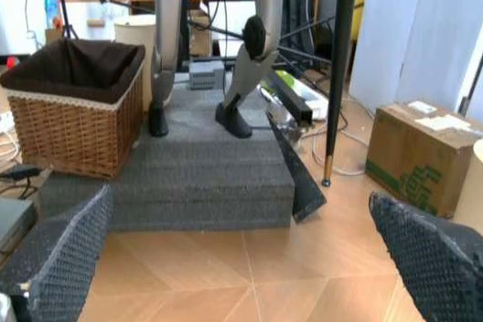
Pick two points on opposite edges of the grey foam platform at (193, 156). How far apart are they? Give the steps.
Physical size: about 51.5 cm
Edges: (130, 158), (282, 155)
Size in the image = sqrt((282 - 130)^2 + (158 - 155)^2) = 152 px
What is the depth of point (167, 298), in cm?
73.5
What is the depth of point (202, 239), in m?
0.89
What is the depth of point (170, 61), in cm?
91.0
